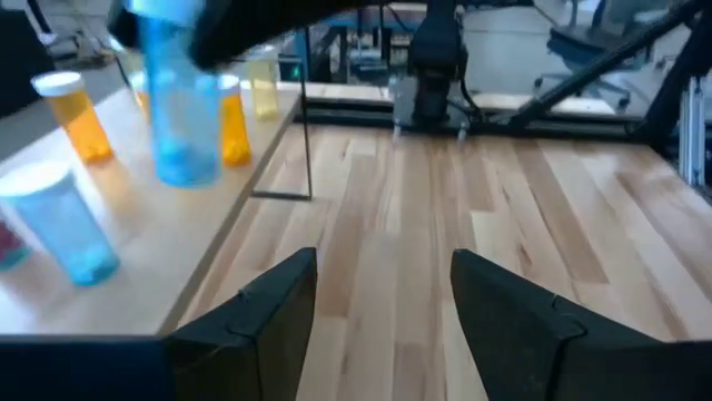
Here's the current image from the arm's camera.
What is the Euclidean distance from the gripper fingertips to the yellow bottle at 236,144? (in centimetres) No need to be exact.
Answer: Roughly 20 cm
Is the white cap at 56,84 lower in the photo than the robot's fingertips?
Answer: No
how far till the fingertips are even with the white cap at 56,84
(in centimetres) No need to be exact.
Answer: Roughly 15 cm
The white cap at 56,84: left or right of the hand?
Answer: Left
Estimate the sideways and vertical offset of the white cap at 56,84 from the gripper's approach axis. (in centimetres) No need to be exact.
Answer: Left: 21 cm, up: 5 cm
